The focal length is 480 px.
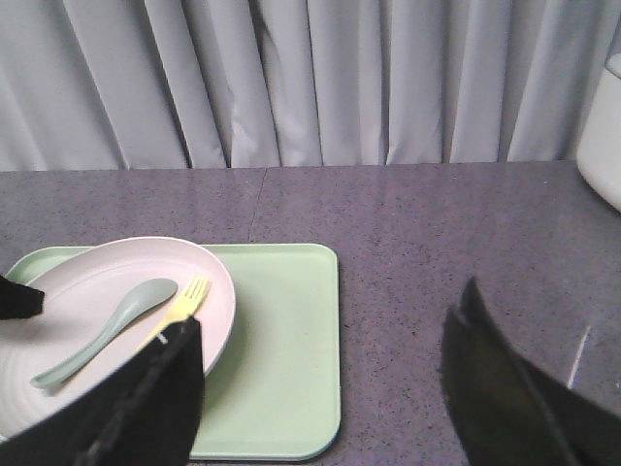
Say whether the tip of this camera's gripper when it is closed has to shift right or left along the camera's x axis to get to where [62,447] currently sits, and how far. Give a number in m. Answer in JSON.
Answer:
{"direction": "left", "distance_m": 0.037}

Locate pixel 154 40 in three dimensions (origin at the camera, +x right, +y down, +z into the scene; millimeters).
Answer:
(-220, -261, 693)

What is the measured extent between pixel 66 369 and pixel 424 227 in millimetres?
429

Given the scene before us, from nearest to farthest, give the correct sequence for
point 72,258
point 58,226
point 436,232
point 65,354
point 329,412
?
1. point 329,412
2. point 65,354
3. point 72,258
4. point 436,232
5. point 58,226

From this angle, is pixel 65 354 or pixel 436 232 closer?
pixel 65 354

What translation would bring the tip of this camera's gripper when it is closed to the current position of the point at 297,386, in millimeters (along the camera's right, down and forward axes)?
(-12, 111, 299)

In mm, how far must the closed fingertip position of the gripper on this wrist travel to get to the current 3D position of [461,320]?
34

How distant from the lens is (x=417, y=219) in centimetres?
63.2

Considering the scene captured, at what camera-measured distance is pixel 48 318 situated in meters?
0.483

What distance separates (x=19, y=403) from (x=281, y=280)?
26.4cm

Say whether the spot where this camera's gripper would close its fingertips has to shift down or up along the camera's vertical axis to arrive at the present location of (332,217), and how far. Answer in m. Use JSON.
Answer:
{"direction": "up", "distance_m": 0.037}

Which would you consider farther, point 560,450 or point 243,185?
point 243,185

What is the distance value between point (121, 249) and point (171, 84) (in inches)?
11.52

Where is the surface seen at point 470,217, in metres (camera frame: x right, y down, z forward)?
(0.214, -0.005, 0.631)

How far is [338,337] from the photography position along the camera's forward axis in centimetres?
44.7

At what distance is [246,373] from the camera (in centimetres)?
42.9

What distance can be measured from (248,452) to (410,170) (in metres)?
0.510

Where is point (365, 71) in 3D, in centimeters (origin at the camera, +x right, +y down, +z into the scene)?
(8.4, -21.8, 69.6)

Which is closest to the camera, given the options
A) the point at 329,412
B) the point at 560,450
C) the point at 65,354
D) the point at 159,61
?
the point at 560,450

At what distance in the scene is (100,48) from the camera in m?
0.675

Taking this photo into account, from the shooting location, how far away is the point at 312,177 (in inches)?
29.47

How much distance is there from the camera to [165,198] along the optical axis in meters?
0.711

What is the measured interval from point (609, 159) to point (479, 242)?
0.192 metres

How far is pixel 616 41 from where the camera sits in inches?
25.23

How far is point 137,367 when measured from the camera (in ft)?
0.296

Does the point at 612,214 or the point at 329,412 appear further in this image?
the point at 612,214

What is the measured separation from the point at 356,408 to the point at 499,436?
33.7 centimetres
